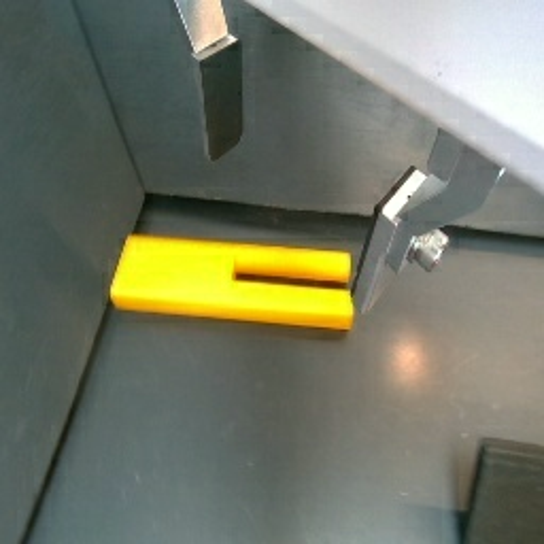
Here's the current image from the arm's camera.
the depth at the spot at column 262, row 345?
20.5 centimeters
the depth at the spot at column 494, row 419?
18.3 centimeters
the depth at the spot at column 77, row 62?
22.9 centimeters
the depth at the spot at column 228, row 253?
21.9 centimeters
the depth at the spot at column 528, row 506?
14.4 centimeters
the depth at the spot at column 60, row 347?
18.4 centimeters
